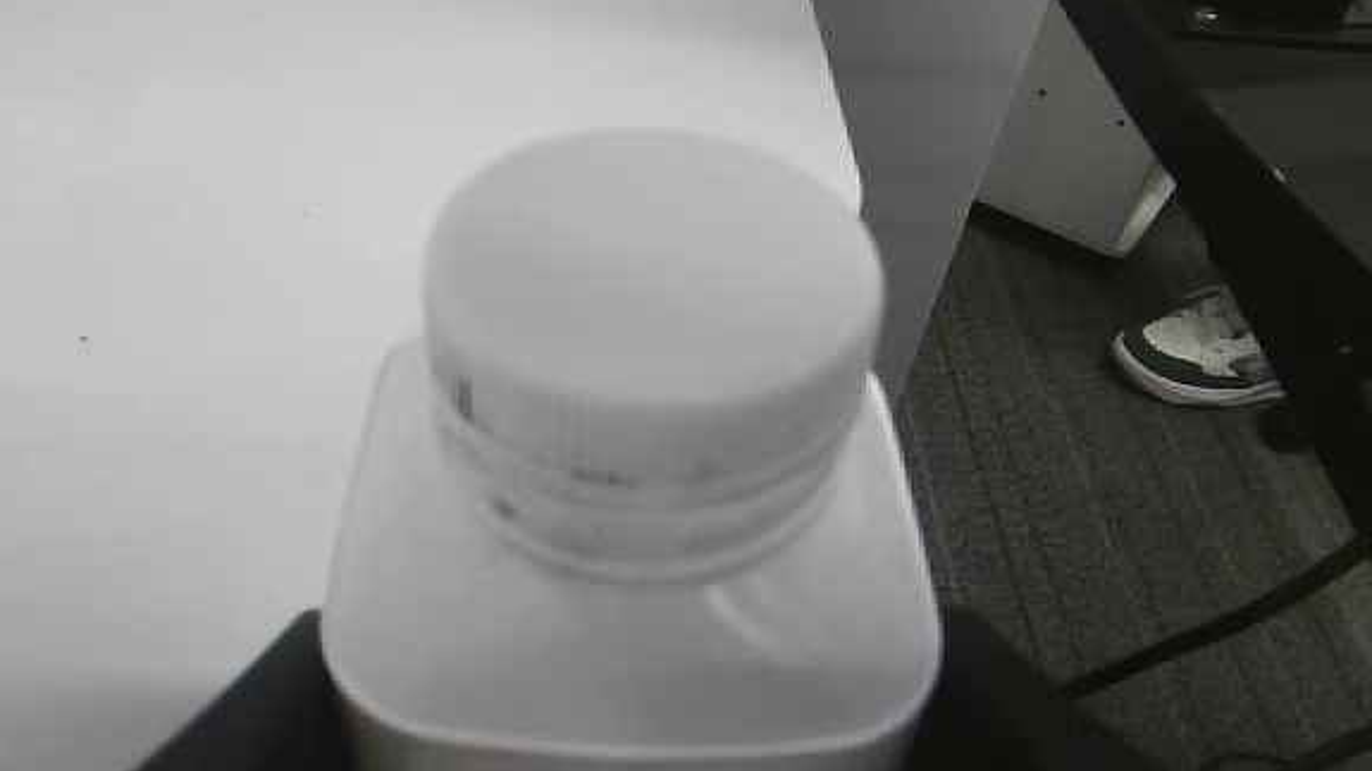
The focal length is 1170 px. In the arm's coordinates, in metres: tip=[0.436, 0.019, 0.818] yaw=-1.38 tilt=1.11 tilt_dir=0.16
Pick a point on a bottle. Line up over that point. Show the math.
Bottle: pixel (633, 619)
Spot straight below the gripper: (635, 701)
Offset right in the picture ~ -0.002 m
Offset up in the picture ~ -0.005 m, after correcting for the viewing angle (in raw pixels, the point is above the landing spot)
Picture right, in the arm's axes = (cos(yaw), sin(yaw)) = (cos(-1.38), sin(-1.38)) = (0.190, -0.982)
Picture up, in the arm's axes = (-sin(yaw), cos(yaw)) = (0.982, 0.190)
Move = offset right * picture right + offset up * picture up = -0.002 * (0.190, -0.982) + (-0.005) * (0.982, 0.190) = (-0.005, 0.001) m
Target = tip + move = (0.436, 0.019) + (-0.005, 0.001) = (0.431, 0.020) m
Distance to move = sqrt((-0.005)**2 + 0.001**2) = 0.005 m
Lined up before the move (within 0.02 m)? 0.005 < 0.02, so yes
